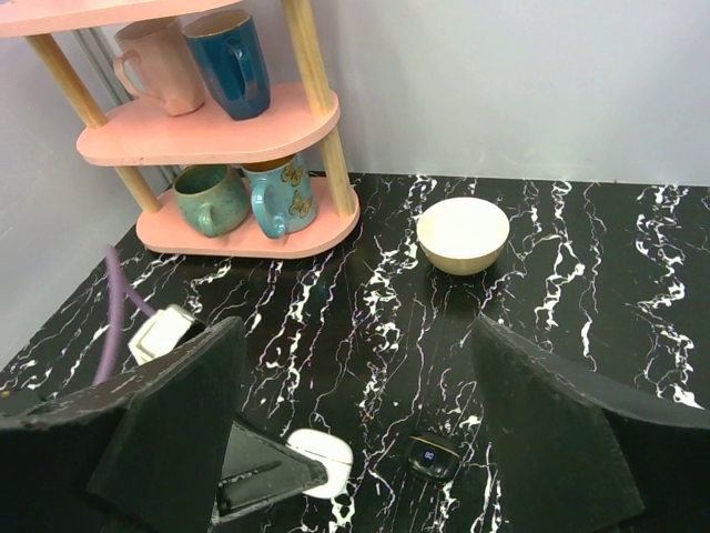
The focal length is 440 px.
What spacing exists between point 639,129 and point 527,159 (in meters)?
0.149

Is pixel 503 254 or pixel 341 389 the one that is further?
pixel 503 254

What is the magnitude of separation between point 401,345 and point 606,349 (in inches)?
8.92

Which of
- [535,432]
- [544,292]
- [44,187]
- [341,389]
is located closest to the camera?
[535,432]

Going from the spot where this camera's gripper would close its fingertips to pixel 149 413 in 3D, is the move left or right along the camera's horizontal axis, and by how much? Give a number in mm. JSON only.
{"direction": "left", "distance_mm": 40}

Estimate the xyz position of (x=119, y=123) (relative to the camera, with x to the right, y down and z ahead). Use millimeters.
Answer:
(-355, -218, 636)

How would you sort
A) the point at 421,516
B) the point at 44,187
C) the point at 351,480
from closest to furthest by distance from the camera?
the point at 421,516, the point at 351,480, the point at 44,187

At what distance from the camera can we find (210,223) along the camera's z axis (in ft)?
1.986

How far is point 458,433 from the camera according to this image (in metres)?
0.441

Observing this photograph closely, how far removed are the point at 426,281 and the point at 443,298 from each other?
0.036 m

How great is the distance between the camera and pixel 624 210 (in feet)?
1.994

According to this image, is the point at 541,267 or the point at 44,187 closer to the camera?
the point at 541,267

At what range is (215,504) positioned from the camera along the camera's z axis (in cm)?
28.9

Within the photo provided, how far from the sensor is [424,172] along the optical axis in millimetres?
744

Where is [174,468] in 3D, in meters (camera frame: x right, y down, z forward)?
(-0.041, 0.044, 0.096)

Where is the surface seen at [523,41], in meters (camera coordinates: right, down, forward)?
(0.207, -0.290, 0.544)

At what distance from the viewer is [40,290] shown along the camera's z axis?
0.693 m

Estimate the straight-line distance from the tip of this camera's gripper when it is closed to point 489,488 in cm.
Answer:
33.5

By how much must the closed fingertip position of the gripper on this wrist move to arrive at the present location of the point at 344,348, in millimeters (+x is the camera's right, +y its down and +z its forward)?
(-17, 75, 386)

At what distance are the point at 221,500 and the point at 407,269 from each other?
38.4cm

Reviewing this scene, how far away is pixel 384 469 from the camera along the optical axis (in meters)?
0.430

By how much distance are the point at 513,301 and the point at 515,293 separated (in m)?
0.013

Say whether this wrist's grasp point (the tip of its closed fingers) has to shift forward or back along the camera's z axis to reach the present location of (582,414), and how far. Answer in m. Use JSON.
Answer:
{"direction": "back", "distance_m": 0.074}

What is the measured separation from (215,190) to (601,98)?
1.774ft

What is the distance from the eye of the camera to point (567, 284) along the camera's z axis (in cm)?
53.9

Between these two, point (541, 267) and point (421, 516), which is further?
point (541, 267)

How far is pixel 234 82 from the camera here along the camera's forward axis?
20.49 inches
